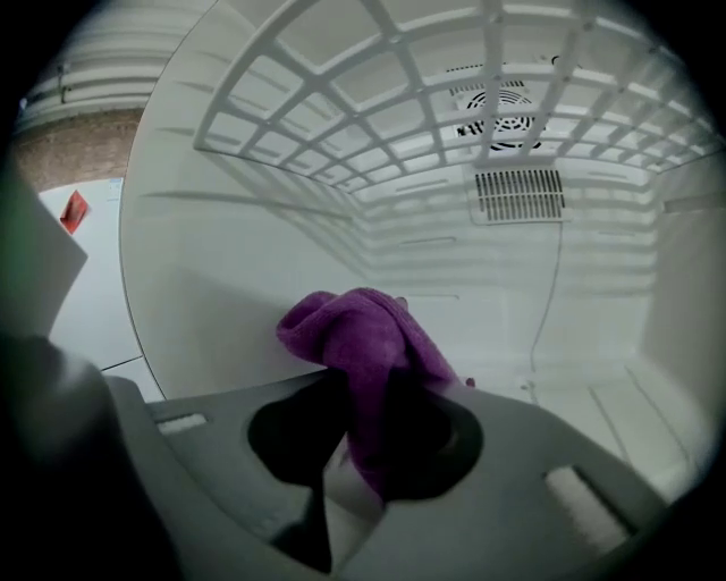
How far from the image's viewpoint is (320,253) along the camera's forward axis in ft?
0.468

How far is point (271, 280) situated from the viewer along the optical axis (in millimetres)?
105

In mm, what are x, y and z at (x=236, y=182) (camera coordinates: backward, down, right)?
(-78, -63, -78)

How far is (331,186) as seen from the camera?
0.150 meters

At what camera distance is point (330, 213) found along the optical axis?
151 mm

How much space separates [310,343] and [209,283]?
6.7 centimetres

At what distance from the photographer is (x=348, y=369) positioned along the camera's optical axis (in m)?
0.090

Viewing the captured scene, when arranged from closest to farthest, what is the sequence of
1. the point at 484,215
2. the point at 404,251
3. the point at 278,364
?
the point at 278,364 → the point at 484,215 → the point at 404,251

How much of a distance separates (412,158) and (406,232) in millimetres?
77

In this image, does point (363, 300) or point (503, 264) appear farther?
point (503, 264)

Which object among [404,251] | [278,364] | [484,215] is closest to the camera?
[278,364]

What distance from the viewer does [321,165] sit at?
0.114m

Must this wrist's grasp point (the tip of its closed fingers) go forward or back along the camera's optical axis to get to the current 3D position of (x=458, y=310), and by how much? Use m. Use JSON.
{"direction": "forward", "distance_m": 0.058}

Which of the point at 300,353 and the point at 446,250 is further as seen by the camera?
the point at 446,250

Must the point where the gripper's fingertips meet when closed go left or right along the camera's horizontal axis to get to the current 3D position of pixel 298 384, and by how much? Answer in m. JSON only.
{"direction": "left", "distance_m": 0.026}

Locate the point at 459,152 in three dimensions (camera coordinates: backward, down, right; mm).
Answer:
(-128, -130, 91)

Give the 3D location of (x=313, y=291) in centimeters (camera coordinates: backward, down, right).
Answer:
(-13.6, 0.3, -4.3)

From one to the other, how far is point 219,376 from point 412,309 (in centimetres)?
18.2

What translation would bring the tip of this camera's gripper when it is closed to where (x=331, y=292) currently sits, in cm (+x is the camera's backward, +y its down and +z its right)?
(-4.8, -4.8, -2.4)

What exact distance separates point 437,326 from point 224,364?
0.627 feet

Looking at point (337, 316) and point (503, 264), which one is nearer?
point (337, 316)

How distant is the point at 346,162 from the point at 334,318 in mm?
115

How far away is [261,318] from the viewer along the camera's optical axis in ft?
0.327

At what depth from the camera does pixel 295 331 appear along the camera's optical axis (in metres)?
0.098

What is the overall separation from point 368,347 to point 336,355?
0.020 metres

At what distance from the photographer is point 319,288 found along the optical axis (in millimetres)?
142

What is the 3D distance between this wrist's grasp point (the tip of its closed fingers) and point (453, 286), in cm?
12.4
